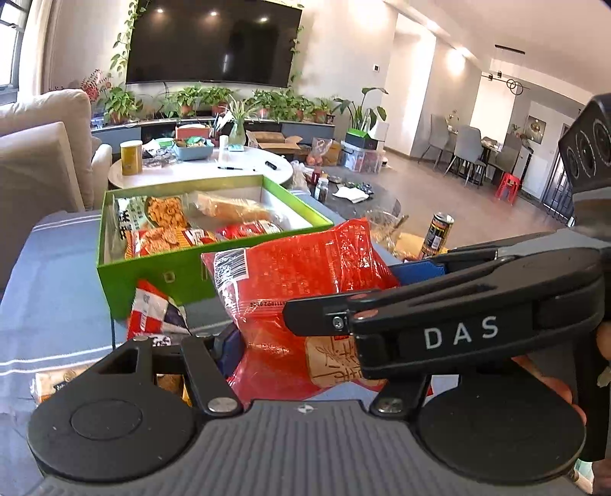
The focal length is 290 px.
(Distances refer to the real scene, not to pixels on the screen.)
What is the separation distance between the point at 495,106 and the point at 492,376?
6010mm

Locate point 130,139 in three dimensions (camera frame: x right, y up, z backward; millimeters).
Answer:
(-1448, 959, -1884)

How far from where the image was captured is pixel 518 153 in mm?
4133

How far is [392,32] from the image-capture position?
9.054ft

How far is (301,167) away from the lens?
1265mm

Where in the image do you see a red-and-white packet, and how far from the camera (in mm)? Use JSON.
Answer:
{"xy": [153, 311], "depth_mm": 231}

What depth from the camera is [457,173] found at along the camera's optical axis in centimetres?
418.9

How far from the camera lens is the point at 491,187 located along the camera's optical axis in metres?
4.219

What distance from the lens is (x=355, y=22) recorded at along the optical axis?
2.463 m

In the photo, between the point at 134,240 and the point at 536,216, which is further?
the point at 536,216

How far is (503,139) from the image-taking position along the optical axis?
4.096m

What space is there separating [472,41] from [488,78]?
1.099 metres

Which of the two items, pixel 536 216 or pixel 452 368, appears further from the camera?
pixel 536 216

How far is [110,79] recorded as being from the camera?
1.626 metres

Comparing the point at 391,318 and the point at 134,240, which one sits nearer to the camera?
the point at 391,318

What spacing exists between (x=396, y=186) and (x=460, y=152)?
5.503ft

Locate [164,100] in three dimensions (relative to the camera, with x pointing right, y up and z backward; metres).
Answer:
(-1.243, 1.356, -2.007)

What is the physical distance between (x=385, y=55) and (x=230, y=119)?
286.6 centimetres
